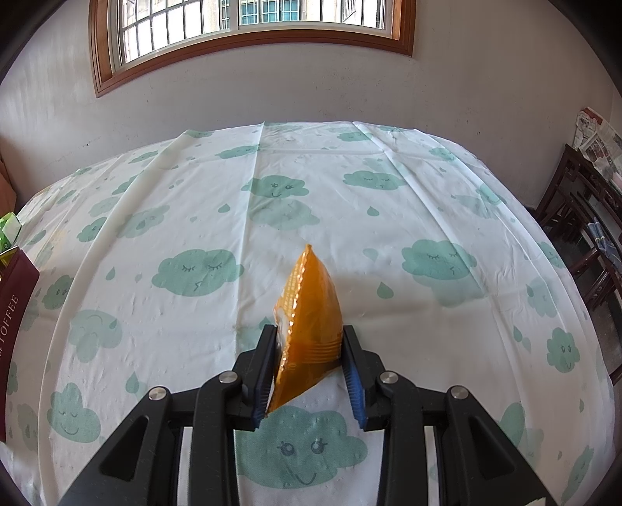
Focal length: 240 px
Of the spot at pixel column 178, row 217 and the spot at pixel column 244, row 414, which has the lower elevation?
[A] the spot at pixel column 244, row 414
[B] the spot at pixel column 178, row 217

B

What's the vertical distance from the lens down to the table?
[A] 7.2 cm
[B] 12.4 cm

B

